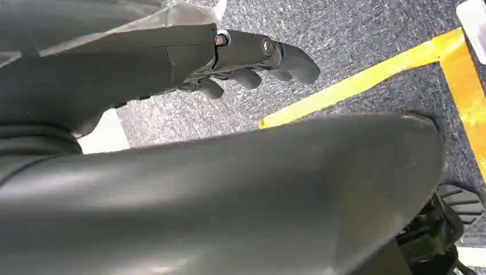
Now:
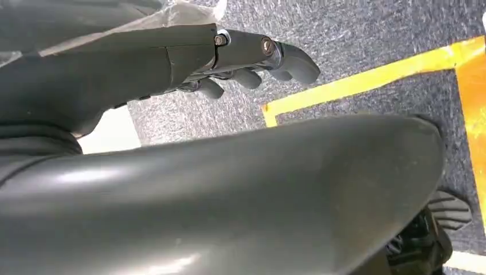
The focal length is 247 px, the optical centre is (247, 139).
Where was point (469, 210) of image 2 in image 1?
[479, 201]
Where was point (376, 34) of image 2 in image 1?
[359, 39]
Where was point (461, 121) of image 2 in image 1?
[454, 111]
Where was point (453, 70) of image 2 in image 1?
[438, 63]
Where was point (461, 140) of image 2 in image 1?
[458, 130]
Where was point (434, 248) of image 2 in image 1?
[442, 223]
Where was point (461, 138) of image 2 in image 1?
[457, 128]
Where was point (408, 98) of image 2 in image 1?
[399, 95]
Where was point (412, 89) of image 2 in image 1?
[402, 86]
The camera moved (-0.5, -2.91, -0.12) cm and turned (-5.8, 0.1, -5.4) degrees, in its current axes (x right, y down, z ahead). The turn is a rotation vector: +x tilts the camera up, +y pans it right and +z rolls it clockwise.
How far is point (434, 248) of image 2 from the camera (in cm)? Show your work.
In image 1: (442, 223)
Lens distortion: small
Corrected for the turn = (442, 223) rotated by (5.8, -0.1, 5.4) degrees = (428, 213)
Shift in y = 213 − 248 = -35 px
Pixels from centre = 213 − 139 = 74 px
Depth = (focal length × move down − pixels from centre × move ahead) / shift = (247 × (-2.91) − 74 × (-0.12)) / (-35) = (-718.77 − (-8.88)) / (-35) = -709.89 / (-35) = 20.3 cm
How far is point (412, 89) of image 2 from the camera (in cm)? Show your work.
In image 1: (402, 86)
Lens distortion: small
Corrected for the turn = (402, 86) rotated by (5.8, -0.1, 5.4) degrees = (411, 75)
Shift in y = 75 − 89 = -14 px
Pixels from centre = 75 − 139 = -64 px
Depth = (focal length × move down − pixels from centre × move ahead) / shift = (247 × (-2.91) − (-64) × (-0.12)) / (-14) = (-718.77 − 7.68) / (-14) = -726.45 / (-14) = 51.9 cm
